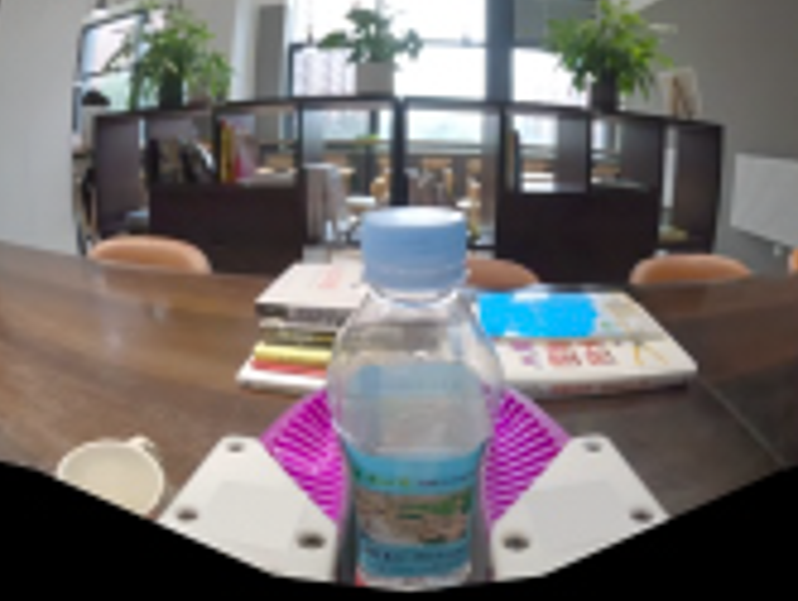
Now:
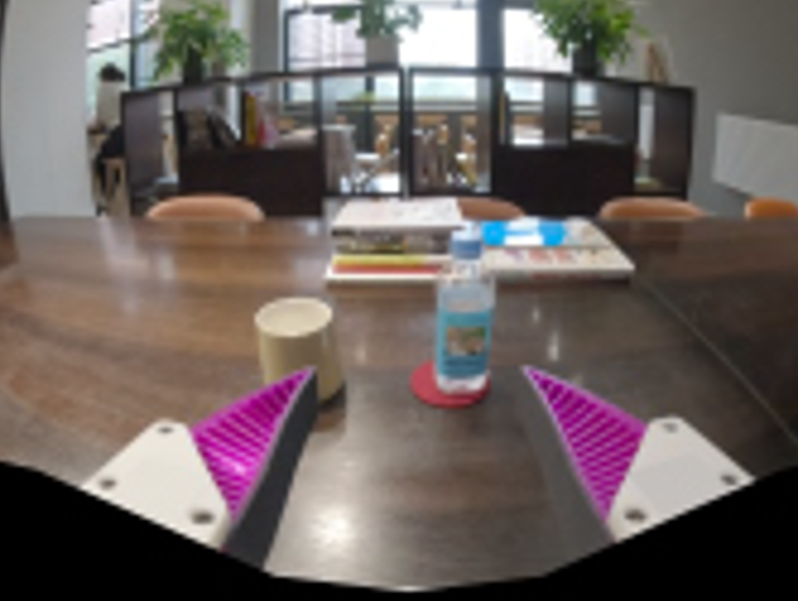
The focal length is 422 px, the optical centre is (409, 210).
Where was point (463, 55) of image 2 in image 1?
[468, 88]
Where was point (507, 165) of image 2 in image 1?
[514, 215]
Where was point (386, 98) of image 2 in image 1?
[388, 138]
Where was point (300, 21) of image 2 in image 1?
[305, 57]
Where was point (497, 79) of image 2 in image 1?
[505, 115]
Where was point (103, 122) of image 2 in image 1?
[88, 147]
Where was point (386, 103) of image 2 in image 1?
[388, 143]
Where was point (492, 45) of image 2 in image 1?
[501, 86]
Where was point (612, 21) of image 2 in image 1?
[634, 49]
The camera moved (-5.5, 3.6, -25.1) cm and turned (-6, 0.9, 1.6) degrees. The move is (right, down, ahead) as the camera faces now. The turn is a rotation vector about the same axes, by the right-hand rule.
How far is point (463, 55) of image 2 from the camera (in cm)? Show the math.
In image 1: (468, 88)
Lens distortion: too large to triangulate
Depth ≈ 600.9 cm
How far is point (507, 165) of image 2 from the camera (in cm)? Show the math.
In image 1: (514, 215)
Lens distortion: small
With the camera's turn undone = (514, 215) rotated by (6, -0.9, -1.6) degrees = (507, 168)
Parallax in y = 168 − 165 = 3 px, too small to triangulate
Depth ≈ 177.6 cm
